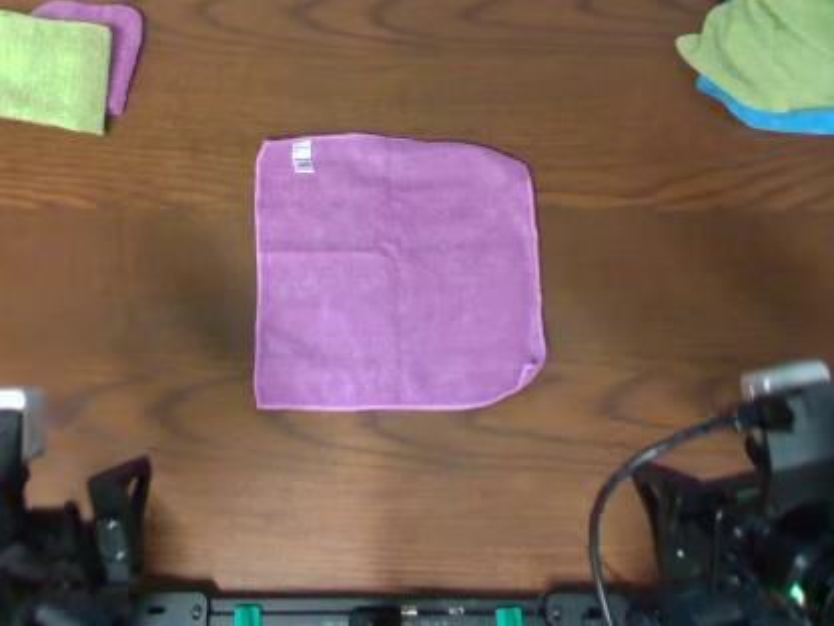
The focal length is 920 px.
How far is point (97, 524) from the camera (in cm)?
53.7
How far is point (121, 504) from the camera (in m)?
0.54
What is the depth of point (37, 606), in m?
0.68
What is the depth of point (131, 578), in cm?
54.5
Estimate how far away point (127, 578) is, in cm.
54.6
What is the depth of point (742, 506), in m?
0.51
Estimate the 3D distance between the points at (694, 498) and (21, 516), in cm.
36.3
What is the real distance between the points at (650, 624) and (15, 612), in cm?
46.4
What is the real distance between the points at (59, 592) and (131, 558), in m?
0.04
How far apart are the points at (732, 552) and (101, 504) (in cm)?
36.3
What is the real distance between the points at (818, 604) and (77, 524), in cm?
39.6
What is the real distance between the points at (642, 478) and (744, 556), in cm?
8.6
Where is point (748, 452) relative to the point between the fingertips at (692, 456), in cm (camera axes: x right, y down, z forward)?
4.1, -0.1, 0.8
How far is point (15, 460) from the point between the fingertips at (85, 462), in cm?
4.7
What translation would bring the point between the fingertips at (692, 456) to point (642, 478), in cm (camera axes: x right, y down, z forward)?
-4.1, 0.9, -2.3
